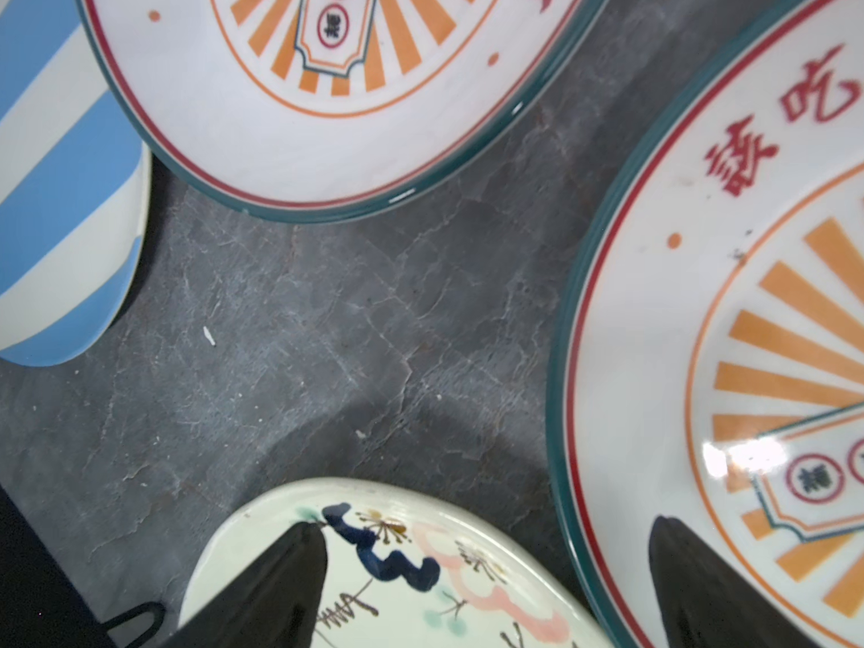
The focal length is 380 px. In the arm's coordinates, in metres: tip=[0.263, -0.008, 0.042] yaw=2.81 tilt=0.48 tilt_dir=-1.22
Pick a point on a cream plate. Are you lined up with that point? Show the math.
Cream plate: at (469, 601)
Spot straight below the gripper: (524, 468)
Offset right in the image ≈ -0.017 m
Offset up in the image ≈ -0.045 m
Image right, in the arm's axes = (cos(yaw), sin(yaw)) = (cos(2.81), sin(2.81)) = (-0.946, 0.326)
Image up, in the arm's axes = (-sin(yaw), cos(yaw)) = (-0.326, -0.946)
Move = offset right * image right + offset up * image up = -0.017 * (-0.946, 0.326) + (-0.045) * (-0.326, -0.946) = (0.031, 0.037) m
Goal = tip + move = (0.263, -0.008) + (0.031, 0.037) = (0.294, 0.029) m
Length of the move = sqrt(0.031^2 + 0.037^2) = 0.048 m
Lined up (within 0.02 m)? 0.048 >= 0.02, so no
